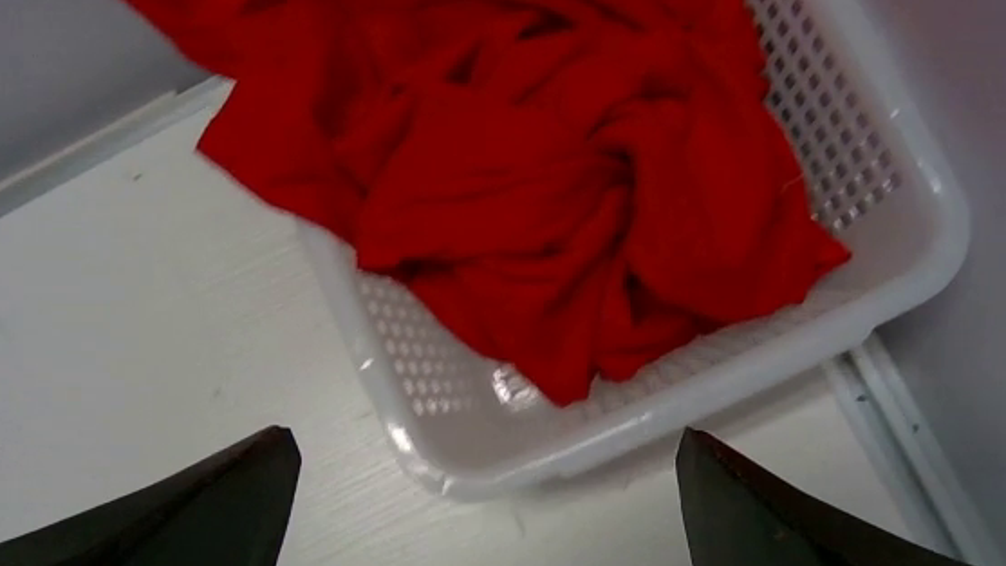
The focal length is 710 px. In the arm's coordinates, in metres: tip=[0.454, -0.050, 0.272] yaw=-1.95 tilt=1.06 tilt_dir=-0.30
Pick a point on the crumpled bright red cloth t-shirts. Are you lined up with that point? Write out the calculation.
Crumpled bright red cloth t-shirts: at (533, 160)
Spot straight below the gripper: (554, 466)
Gap right in the image ≈ -0.004 m
Gap up in the image ≈ 0.119 m
Image right, in the arm's axes = (cos(yaw), sin(yaw)) = (cos(-1.95), sin(-1.95)) = (-0.370, -0.929)
Image up, in the arm's axes = (-sin(yaw), cos(yaw)) = (0.929, -0.370)
Move = gap right × image right + gap up × image up = -0.004 × (-0.370, -0.929) + 0.119 × (0.929, -0.370) = (0.112, -0.040) m
Target = tip + move = (0.454, -0.050) + (0.112, -0.040) = (0.566, -0.090) m
Length of the move = √(0.112² + (-0.040)²) = 0.119 m
Lined up (within 0.02 m)? 0.119 ≥ 0.02, so no
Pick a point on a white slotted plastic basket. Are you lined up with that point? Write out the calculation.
White slotted plastic basket: at (732, 377)
Spot straight below the gripper: (554, 466)
Gap right in the image ≈ 0.074 m
Gap up in the image ≈ 0.037 m
Image right, in the arm's axes = (cos(yaw), sin(yaw)) = (cos(-1.95), sin(-1.95)) = (-0.370, -0.929)
Image up, in the arm's axes = (-sin(yaw), cos(yaw)) = (0.929, -0.370)
Move = gap right × image right + gap up × image up = 0.074 × (-0.370, -0.929) + 0.037 × (0.929, -0.370) = (0.007, -0.082) m
Target = tip + move = (0.454, -0.050) + (0.007, -0.082) = (0.461, -0.132) m
Length of the move = √(0.007² + (-0.082)²) = 0.082 m
Lined up (within 0.02 m)? 0.082 ≥ 0.02, so no
